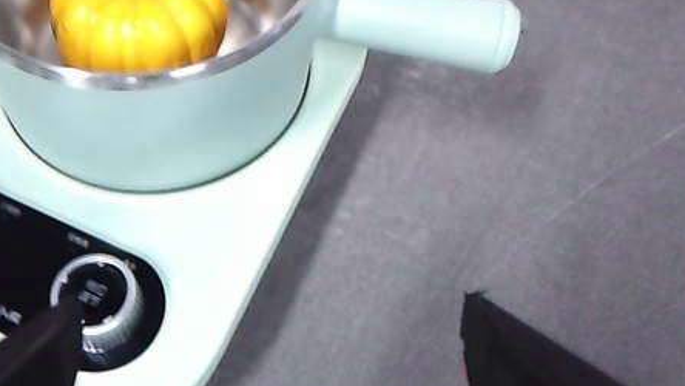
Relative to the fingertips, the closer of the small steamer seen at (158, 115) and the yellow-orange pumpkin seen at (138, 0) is the small steamer.
